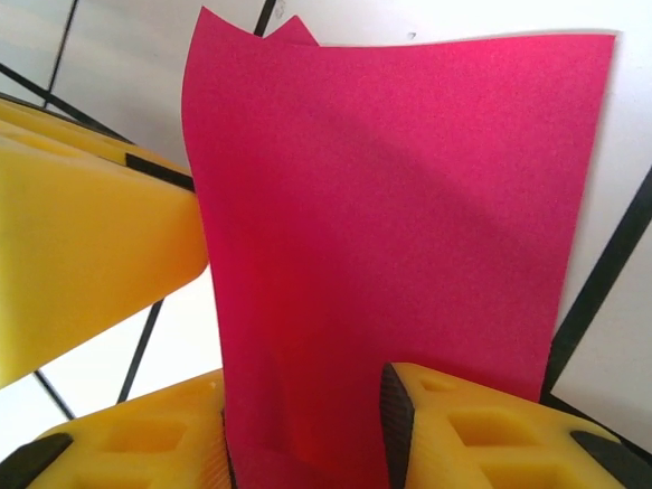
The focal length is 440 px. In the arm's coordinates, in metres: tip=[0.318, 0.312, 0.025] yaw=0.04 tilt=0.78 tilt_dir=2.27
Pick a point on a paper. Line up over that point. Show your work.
Paper: pixel (390, 191)
Where the gripper would land: (338, 379)
Error right in the image: about 0.015 m
Error up in the image: about 0.042 m
Image right, in the arm's axes = (cos(yaw), sin(yaw)) = (cos(0.04), sin(0.04)) = (0.999, 0.040)
Image up, in the arm's axes = (-sin(yaw), cos(yaw)) = (-0.040, 0.999)
Move = error right * image right + error up * image up = 0.015 * (0.999, 0.040) + 0.042 * (-0.040, 0.999) = (0.013, 0.043) m
Target = tip + move = (0.318, 0.312) + (0.013, 0.043) = (0.331, 0.355) m
Length of the move = sqrt(0.013^2 + 0.043^2) = 0.045 m
Lined up before the move (within 0.02 m)? 0.045 >= 0.02, so no
